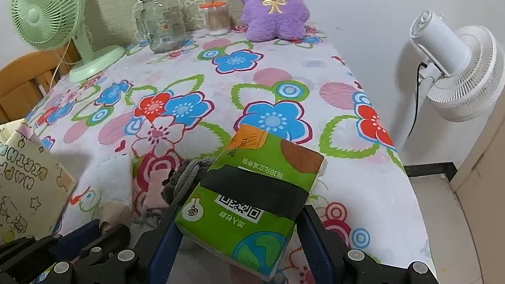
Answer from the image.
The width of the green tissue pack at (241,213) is 49 mm.
